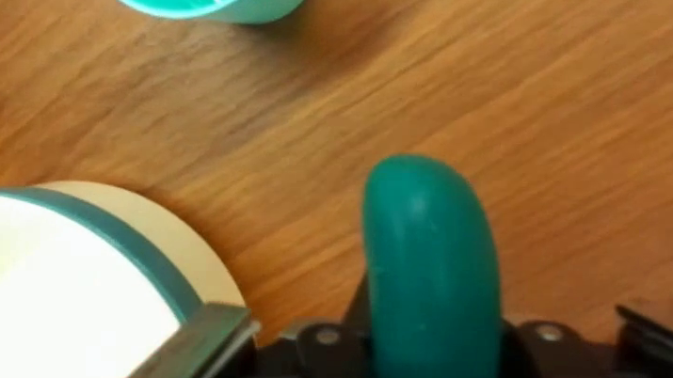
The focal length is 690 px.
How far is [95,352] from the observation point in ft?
0.740

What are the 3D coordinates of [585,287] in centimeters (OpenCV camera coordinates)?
(7.2, 2.9, 20.6)

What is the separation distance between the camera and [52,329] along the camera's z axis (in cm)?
22.6

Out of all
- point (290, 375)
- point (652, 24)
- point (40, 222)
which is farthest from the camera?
point (652, 24)

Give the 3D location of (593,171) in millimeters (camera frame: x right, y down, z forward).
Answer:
(72, -5, 202)

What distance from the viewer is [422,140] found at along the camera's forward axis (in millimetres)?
207

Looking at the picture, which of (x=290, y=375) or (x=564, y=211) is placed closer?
(x=290, y=375)

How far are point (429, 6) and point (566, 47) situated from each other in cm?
3.9

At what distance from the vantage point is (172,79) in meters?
0.216

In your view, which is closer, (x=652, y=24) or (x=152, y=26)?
(x=652, y=24)

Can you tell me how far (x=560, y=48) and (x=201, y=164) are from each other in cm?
11.0

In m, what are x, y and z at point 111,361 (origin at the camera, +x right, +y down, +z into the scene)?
(-0.076, 0.058, 0.225)

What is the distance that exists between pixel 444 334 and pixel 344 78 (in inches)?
4.29

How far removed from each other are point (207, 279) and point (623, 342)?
11.3 centimetres

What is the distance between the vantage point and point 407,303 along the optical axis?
0.120 meters

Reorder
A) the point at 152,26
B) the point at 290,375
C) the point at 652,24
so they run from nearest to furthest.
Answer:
the point at 290,375, the point at 652,24, the point at 152,26

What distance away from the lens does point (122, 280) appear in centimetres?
16.4

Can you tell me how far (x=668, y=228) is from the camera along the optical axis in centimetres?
20.1

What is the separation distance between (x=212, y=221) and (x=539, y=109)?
4.10 inches

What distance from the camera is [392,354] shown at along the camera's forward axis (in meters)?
0.118

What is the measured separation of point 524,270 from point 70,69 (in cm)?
15.6

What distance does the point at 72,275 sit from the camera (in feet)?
0.731

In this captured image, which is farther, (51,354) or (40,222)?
(51,354)
